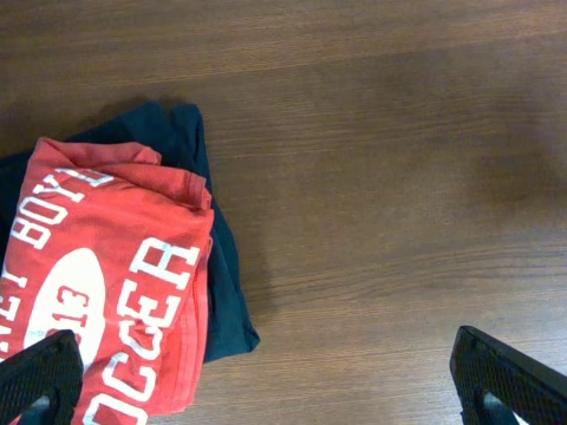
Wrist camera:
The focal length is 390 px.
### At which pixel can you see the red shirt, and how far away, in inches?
103,272, 12.6 inches

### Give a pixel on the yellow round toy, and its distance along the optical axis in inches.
No yellow round toy visible.

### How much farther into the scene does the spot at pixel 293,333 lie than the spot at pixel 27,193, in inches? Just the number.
4.2

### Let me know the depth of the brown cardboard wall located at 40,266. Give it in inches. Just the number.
Not in view.

